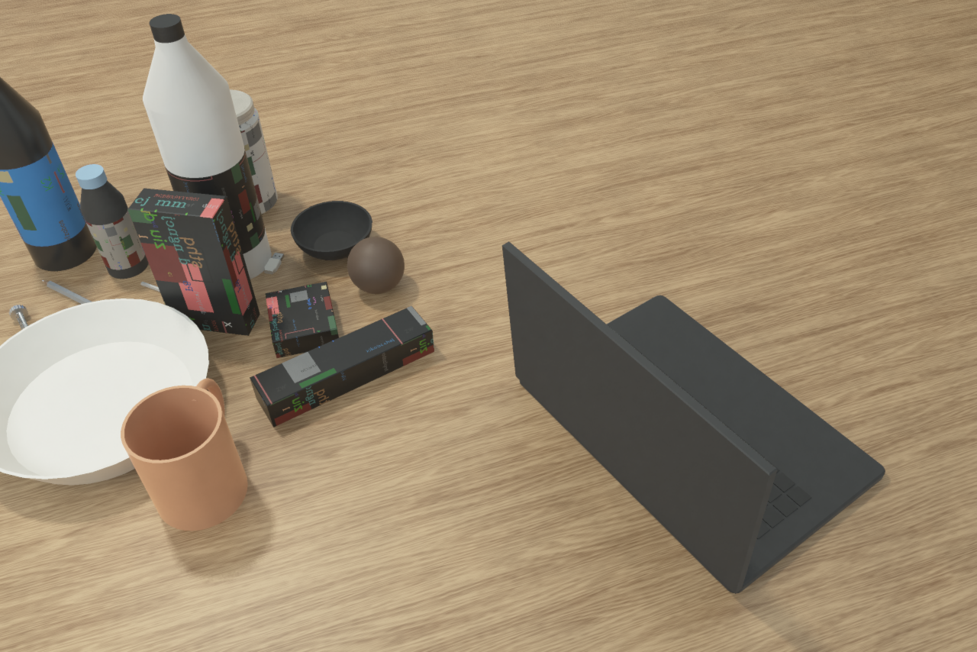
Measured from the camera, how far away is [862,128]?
1.255 meters

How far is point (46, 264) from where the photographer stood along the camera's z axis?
1.054m

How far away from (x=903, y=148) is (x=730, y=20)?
43.0cm

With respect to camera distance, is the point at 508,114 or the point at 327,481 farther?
the point at 508,114

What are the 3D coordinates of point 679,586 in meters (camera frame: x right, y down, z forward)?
(0.167, 0.228, 0.754)

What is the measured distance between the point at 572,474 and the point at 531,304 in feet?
0.581

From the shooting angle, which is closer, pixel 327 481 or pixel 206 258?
pixel 327 481

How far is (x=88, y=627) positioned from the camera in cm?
73.7

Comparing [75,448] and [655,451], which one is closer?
[655,451]

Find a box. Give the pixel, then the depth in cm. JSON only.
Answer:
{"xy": [342, 365], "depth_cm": 89.6}

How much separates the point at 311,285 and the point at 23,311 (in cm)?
33.3

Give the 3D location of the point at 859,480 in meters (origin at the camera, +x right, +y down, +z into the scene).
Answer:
(0.350, 0.146, 0.814)

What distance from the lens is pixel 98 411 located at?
89.9 centimetres

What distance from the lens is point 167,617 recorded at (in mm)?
742

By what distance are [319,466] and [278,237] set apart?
370mm

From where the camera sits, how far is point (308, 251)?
103.5 centimetres

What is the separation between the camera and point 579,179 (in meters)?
1.179

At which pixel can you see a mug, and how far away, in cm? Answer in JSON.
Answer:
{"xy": [194, 476], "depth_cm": 74.9}

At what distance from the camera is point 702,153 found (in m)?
1.216
